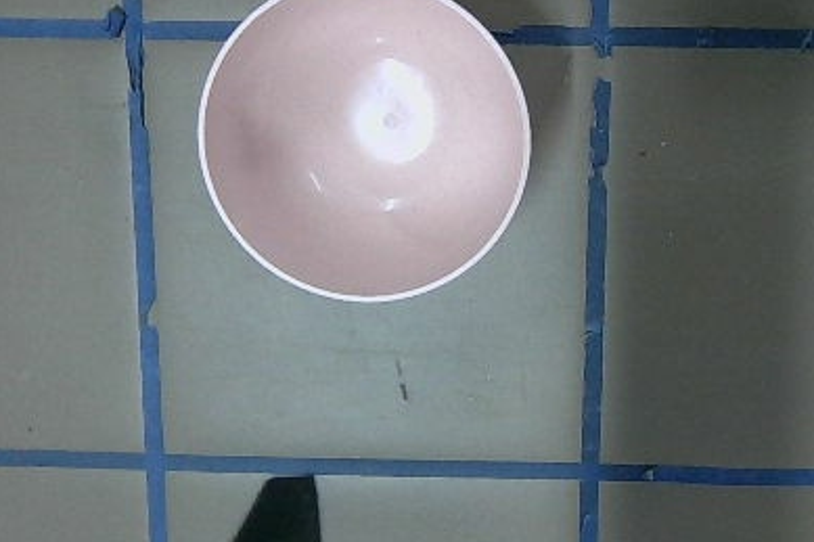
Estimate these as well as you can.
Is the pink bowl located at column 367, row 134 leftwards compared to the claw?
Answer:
yep
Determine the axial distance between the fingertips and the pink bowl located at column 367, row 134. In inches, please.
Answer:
13.4 inches
